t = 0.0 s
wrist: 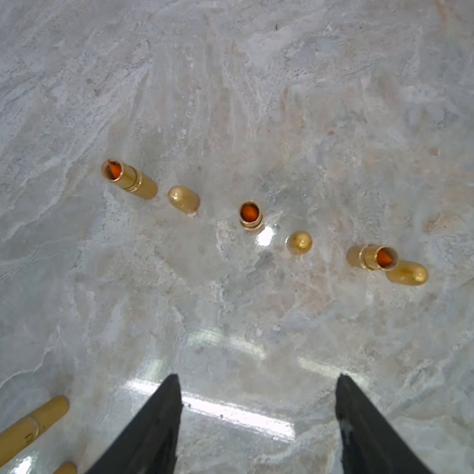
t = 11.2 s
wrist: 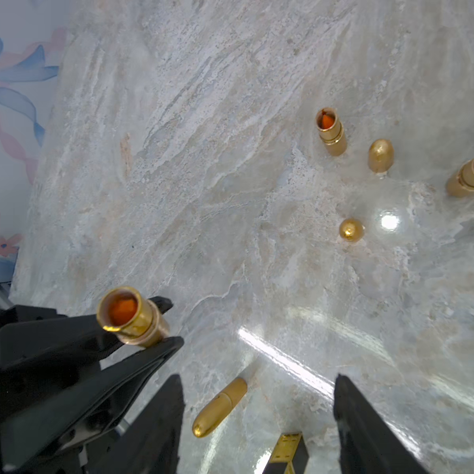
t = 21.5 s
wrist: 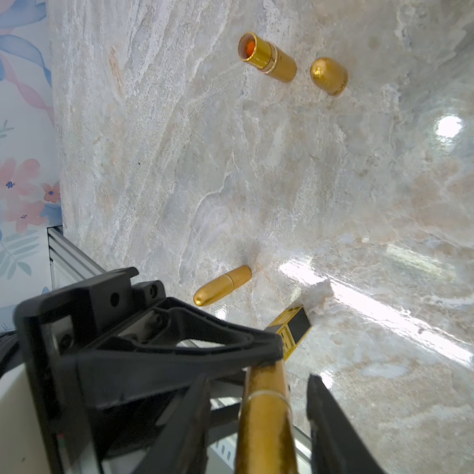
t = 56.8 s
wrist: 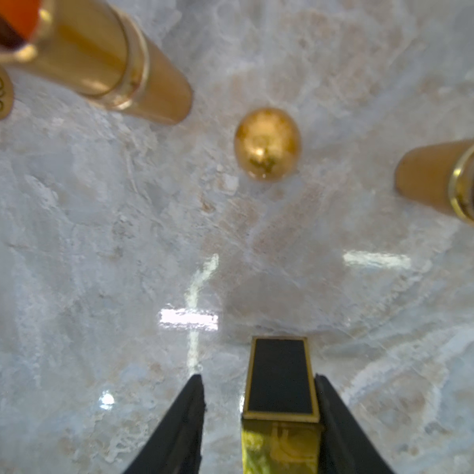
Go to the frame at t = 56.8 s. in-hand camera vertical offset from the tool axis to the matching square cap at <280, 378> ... Up 0.01m
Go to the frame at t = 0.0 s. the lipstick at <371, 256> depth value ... 0.19m
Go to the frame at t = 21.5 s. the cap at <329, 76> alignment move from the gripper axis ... Right 0.04m, up 0.10m
